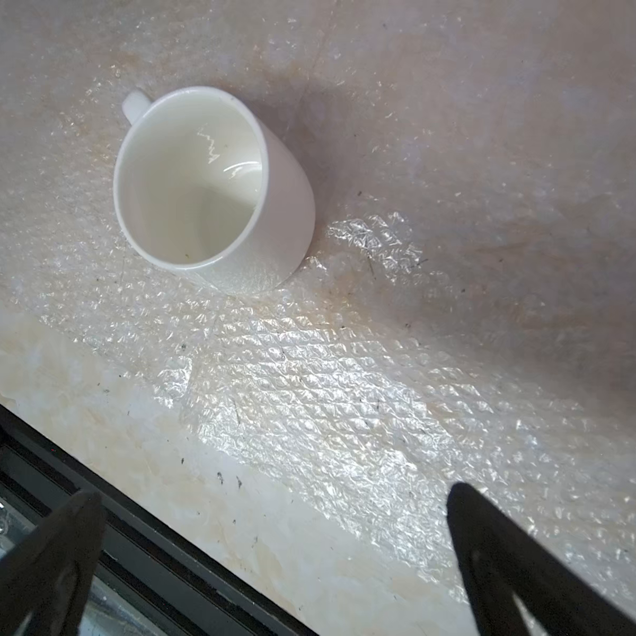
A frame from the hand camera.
To grasp the wrap at [383, 396], the jaws have to slide right.
The wrap at [383, 396] appears at a camera distance of 22.2 cm.
